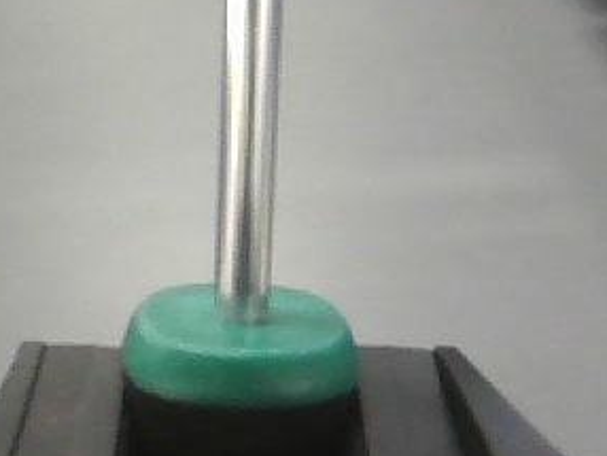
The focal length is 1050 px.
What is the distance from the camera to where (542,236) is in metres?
1.84

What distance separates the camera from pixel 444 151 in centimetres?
200.4

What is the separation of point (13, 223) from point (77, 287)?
0.21m

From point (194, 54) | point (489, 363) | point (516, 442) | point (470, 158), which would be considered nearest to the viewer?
point (516, 442)

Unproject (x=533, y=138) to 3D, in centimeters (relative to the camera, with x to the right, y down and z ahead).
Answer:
(44.1, -17.3, 204.1)

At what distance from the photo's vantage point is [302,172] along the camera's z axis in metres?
1.95

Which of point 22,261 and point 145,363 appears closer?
point 145,363

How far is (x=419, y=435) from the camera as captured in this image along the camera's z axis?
0.320 ft

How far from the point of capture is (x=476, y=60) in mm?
2236

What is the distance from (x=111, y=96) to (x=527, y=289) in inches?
36.29

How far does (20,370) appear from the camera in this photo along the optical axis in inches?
4.13

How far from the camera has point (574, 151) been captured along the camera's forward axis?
2009mm

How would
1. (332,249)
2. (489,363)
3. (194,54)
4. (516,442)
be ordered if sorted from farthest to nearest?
(194,54)
(332,249)
(489,363)
(516,442)

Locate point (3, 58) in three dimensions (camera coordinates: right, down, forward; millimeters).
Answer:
(-650, -367, 2222)

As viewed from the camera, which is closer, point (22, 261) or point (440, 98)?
point (22, 261)

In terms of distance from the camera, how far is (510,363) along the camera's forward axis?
1.62 m

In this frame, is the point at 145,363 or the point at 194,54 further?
the point at 194,54

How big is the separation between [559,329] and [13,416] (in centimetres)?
163.9

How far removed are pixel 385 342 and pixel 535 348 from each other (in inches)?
8.94

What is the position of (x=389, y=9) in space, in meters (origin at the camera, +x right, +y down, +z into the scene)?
(0.198, -0.503, 2.393)

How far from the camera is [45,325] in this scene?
1.67 meters

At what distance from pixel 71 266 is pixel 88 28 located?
2.500 ft
